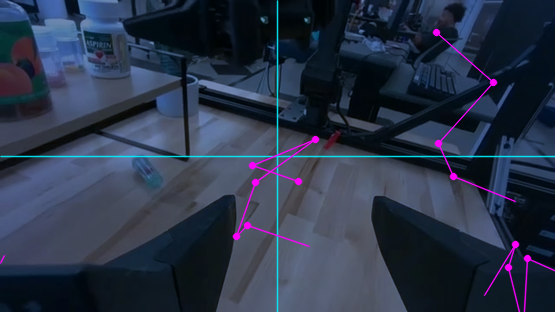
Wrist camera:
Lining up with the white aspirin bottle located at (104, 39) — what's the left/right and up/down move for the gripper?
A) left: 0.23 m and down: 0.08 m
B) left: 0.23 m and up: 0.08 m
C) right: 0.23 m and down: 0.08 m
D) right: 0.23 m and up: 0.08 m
B) left: 0.23 m and up: 0.08 m
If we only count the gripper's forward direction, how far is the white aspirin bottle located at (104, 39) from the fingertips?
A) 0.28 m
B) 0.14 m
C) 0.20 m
A) 0.28 m
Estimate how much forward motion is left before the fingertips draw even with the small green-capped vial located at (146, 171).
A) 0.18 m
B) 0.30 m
B) 0.30 m
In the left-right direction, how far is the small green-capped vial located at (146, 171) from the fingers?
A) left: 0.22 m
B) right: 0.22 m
A) left: 0.22 m
